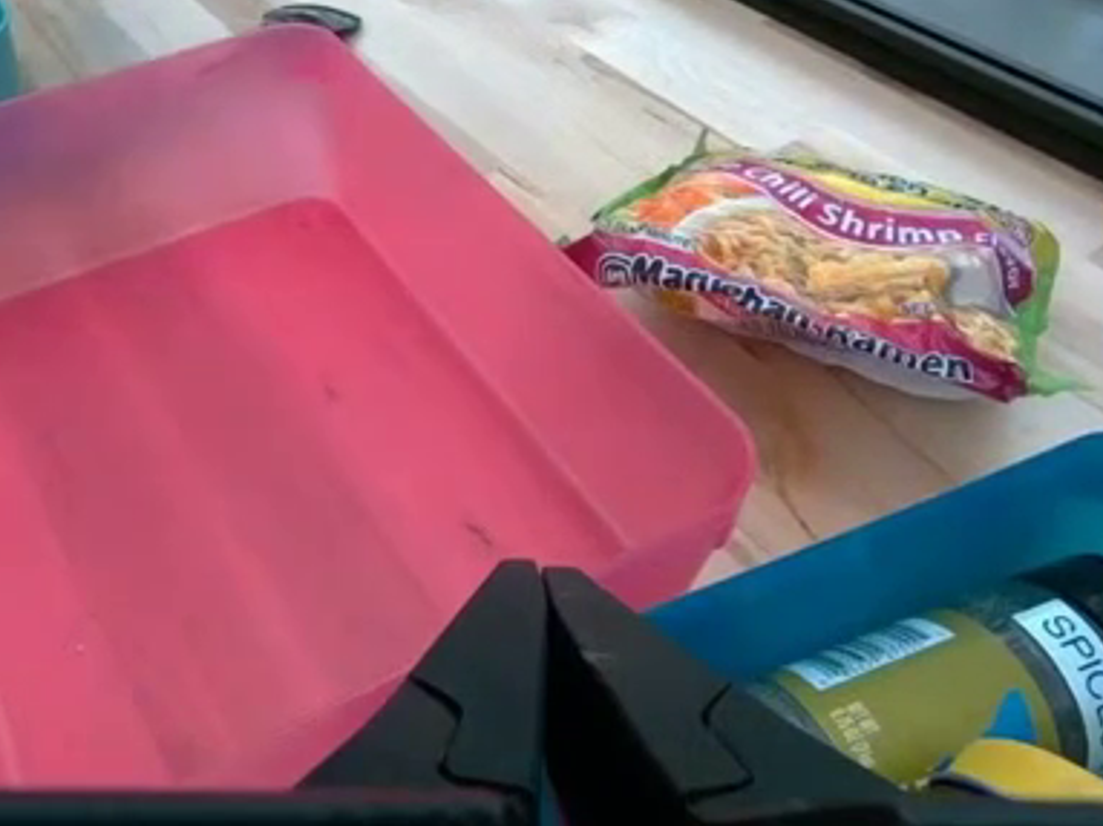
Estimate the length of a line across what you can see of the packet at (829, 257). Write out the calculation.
True size ≈ 13.7 cm
Opposite edges: (632, 191), (1044, 329)
Size in pixels = √((1044 − 632)² + (329 − 191)²) = 434 px
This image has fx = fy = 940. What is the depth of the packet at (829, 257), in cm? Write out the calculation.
Distance from the camera = focal length × true size ÷ size in pixels = 940 × 13.7 ÷ 434 = 29.7 cm
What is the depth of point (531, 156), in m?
0.401
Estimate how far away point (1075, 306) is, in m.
0.328
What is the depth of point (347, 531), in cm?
27.7
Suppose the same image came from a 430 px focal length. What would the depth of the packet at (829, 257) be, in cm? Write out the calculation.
Distance from the camera = focal length × true size ÷ size in pixels = 430 × 13.7 ÷ 434 = 13.6 cm
